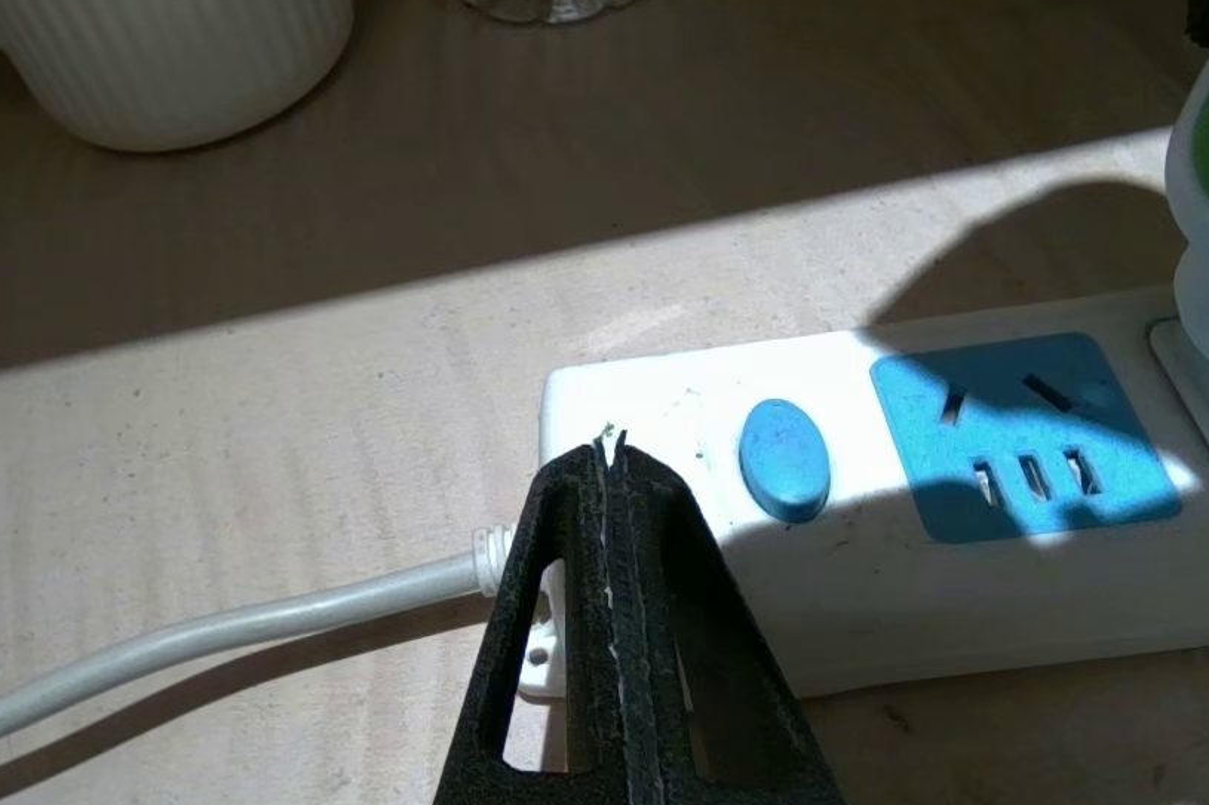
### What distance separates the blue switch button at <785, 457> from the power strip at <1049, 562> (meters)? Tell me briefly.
Looks like 0.037 meters.

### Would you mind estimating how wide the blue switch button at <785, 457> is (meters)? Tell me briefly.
About 0.012 meters across.

